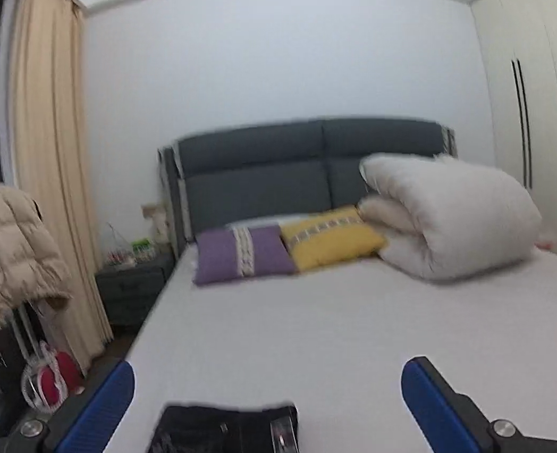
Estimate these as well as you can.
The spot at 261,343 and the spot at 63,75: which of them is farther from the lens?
spot at 63,75

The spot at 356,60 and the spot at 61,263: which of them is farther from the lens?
spot at 356,60

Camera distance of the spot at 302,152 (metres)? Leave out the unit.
1.97

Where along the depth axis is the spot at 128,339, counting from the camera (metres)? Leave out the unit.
1.84

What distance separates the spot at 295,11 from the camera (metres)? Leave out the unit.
1.89

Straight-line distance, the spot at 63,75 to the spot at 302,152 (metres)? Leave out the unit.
1.54

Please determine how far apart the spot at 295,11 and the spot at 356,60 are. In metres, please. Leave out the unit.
0.54

